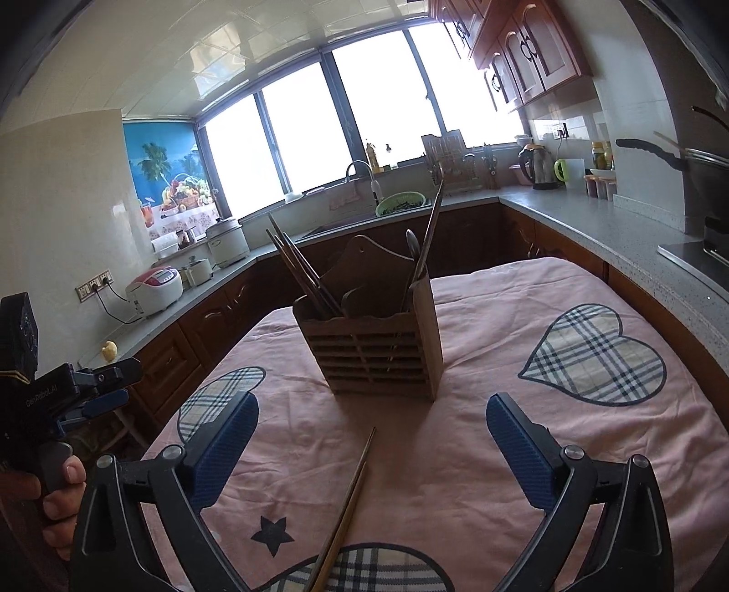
Verify: the surface at <177, 168> has smaller depth from the camera than the surface at <481, 215>. Nope.
Is the distance from the camera to the surface at <153, 361> smaller than the distance from the camera to the surface at <413, 396>? Nope.
does the surface at <315, 84> exceed 400 cm in distance from the camera Nope.
Distance of the surface at <177, 168> relative to the surface at <315, 84>? 123.1 cm.
